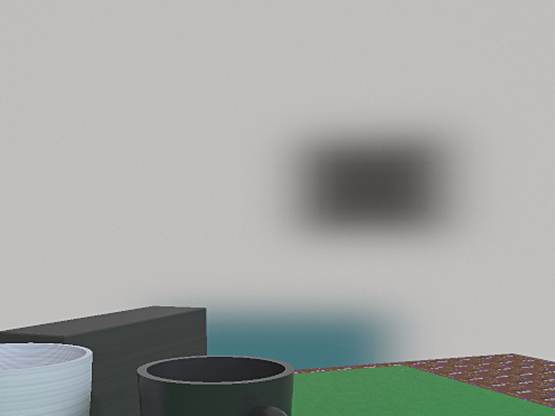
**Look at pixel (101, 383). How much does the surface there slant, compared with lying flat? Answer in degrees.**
90

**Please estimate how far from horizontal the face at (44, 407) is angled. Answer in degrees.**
86

